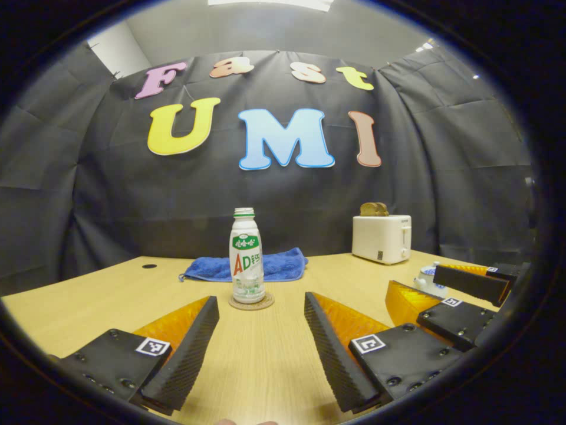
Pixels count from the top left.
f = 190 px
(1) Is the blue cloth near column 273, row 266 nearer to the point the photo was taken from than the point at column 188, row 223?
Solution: yep
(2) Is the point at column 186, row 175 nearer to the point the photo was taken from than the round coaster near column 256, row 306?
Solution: nope
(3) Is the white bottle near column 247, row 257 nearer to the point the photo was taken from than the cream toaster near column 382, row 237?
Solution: yep
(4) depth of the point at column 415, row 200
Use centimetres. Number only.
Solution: 83.0
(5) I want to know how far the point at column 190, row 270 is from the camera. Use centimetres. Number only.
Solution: 48.0
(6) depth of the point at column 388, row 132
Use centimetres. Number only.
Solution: 81.6
